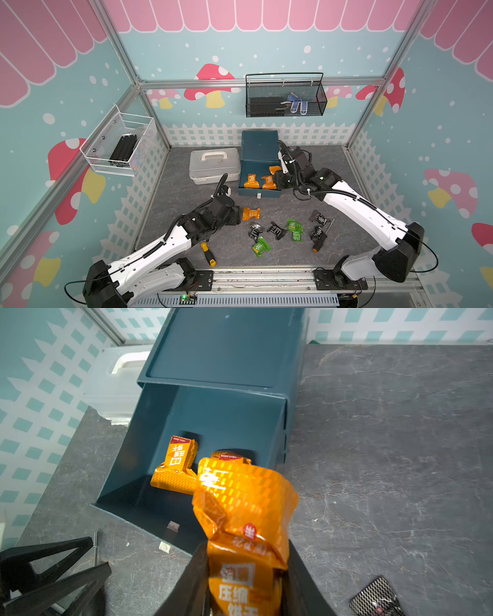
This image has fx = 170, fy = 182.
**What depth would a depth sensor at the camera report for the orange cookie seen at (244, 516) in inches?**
2.8 inches

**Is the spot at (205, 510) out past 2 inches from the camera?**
Yes

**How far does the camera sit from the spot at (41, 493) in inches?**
20.7 inches

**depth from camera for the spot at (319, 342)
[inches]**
18.4 inches

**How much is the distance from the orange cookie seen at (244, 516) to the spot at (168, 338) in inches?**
10.3 inches

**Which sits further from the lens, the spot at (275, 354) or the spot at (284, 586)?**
The spot at (275, 354)

